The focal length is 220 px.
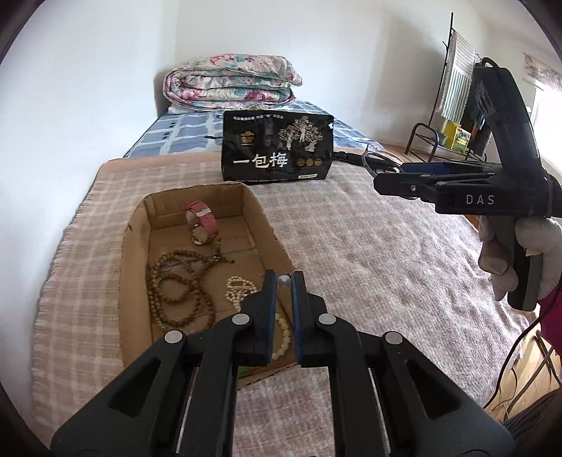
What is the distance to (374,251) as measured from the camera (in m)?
0.325

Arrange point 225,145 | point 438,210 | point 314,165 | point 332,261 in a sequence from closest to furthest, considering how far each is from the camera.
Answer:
1. point 438,210
2. point 332,261
3. point 225,145
4. point 314,165

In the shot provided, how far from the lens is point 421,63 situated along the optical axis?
139.7cm

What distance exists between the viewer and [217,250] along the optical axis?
0.283m

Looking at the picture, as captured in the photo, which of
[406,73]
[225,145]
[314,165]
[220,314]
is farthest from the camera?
[406,73]

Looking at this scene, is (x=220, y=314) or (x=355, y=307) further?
(x=355, y=307)

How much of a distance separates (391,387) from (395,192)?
149 millimetres

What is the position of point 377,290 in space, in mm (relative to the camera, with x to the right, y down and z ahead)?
(132, 95, 269)

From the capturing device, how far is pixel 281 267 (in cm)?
23.2

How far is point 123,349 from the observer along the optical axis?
116mm

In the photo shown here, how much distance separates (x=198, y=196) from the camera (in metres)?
0.305

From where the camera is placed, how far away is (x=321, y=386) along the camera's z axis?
172 mm

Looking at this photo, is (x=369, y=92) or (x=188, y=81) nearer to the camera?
(x=188, y=81)

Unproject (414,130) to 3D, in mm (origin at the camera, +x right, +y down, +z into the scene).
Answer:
(1304, -892, 1708)

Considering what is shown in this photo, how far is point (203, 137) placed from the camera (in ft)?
2.134

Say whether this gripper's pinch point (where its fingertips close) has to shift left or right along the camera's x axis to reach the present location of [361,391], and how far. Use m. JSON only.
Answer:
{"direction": "right", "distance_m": 0.021}

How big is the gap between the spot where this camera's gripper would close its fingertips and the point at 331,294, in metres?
0.156

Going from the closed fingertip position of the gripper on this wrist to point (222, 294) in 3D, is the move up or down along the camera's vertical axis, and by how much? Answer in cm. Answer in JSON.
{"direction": "down", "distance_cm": 5.0}

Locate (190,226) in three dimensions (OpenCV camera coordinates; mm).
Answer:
(-129, 6, 289)

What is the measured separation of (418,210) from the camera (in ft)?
1.452

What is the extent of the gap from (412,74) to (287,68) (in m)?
1.536

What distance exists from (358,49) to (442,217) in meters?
1.667

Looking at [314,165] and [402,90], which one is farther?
[402,90]

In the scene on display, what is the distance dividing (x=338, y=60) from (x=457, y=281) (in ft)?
5.764

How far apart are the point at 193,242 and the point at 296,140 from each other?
281 mm

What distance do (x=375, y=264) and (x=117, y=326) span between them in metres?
0.366

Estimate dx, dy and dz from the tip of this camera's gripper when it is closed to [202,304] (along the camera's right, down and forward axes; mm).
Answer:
(-90, 60, 92)
